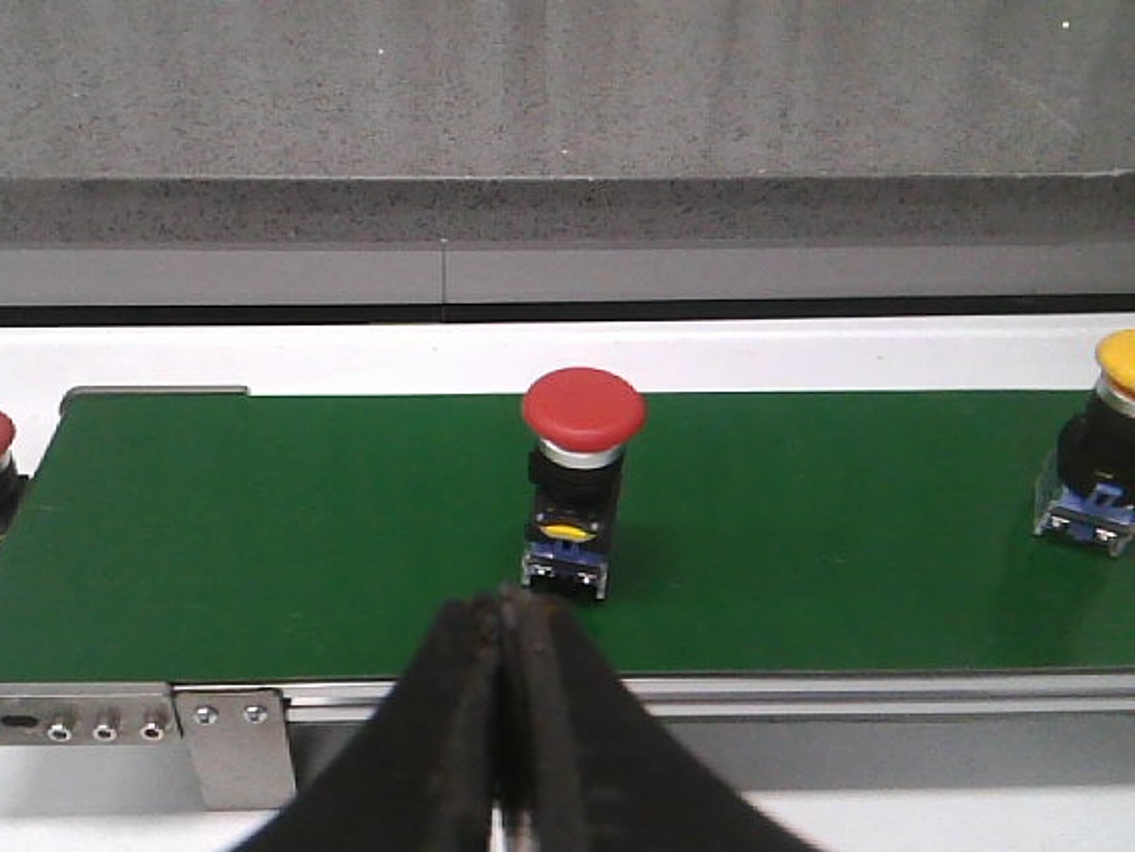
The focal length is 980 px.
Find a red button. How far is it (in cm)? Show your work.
Pixel: (583, 410)
Edge pixels: (523, 409), (645, 409)
Size in pixels = 645 - 523 = 122 px
Real size ~ 4.0 cm
Distance = focal length * real size / size in pixels = 980 * 4.0 / 122 = 32.1 cm
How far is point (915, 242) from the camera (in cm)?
56.0
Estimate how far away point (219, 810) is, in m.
0.355
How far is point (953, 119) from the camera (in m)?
0.595
